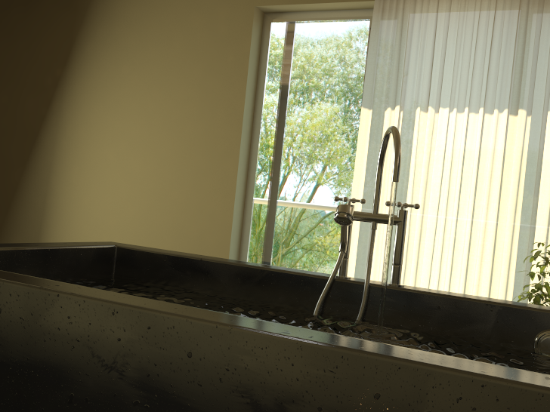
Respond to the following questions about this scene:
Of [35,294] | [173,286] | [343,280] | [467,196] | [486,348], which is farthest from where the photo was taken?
[467,196]

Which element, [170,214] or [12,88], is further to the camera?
[12,88]

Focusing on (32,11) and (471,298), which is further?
(32,11)

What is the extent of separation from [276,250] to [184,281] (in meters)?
2.49

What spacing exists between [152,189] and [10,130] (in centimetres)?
153

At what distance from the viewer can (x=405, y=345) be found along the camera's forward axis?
66.0 inches

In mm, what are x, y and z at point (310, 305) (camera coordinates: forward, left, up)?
(2072, -109, -308)

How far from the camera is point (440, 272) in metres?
4.06

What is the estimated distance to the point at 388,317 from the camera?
1976mm

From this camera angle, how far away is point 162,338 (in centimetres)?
115

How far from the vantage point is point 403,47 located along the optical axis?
422 centimetres

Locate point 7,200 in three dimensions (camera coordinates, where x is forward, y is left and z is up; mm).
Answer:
(5513, 2256, 47)

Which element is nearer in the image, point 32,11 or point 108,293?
point 108,293

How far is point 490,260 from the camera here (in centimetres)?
397

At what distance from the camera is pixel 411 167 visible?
13.7 feet

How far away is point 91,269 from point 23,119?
3671 mm

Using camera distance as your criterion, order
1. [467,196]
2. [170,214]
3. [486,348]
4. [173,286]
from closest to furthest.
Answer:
[486,348] < [173,286] < [467,196] < [170,214]

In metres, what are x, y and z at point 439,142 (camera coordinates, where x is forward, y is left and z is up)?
(4.10, -0.99, 0.38)

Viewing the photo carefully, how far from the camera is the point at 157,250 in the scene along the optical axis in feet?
7.59

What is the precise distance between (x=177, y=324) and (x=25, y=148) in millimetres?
4771

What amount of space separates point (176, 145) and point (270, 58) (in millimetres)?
922

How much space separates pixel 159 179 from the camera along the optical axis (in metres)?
4.92

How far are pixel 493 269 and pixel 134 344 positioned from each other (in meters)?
3.15
